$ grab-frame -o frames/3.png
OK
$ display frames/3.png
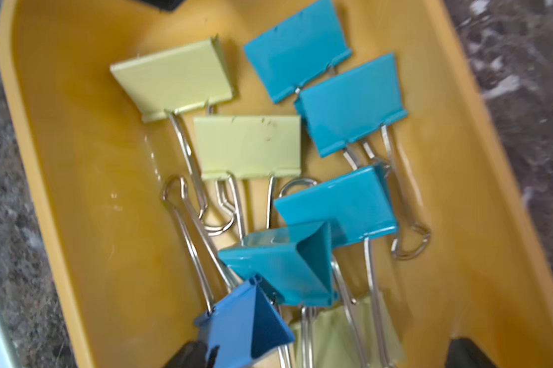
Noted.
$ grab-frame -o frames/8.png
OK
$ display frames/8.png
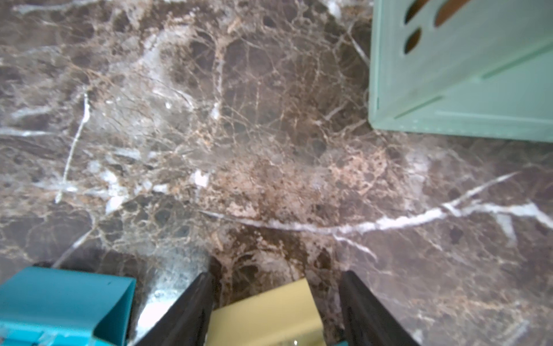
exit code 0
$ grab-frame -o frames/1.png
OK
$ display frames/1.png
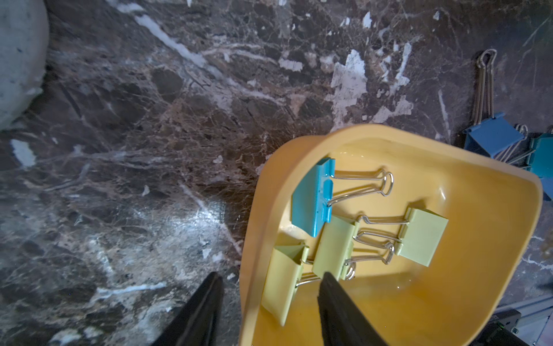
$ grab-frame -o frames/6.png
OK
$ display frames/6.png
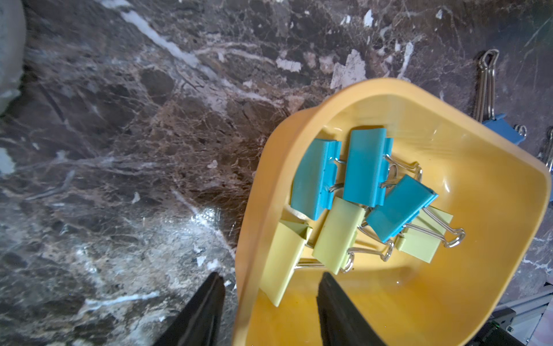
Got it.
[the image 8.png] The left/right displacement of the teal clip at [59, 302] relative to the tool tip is 9.1cm left.
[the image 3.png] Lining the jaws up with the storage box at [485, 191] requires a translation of 6.2cm right and 2.3cm up.
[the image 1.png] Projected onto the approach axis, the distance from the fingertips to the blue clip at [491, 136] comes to 13.0cm.
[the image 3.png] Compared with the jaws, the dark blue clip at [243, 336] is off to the left.
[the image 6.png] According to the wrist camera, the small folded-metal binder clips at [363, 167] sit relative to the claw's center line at 3.0cm up.
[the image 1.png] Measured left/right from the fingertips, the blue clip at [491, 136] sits 22.7cm right.
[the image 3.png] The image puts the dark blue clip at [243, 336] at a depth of 14.2cm.
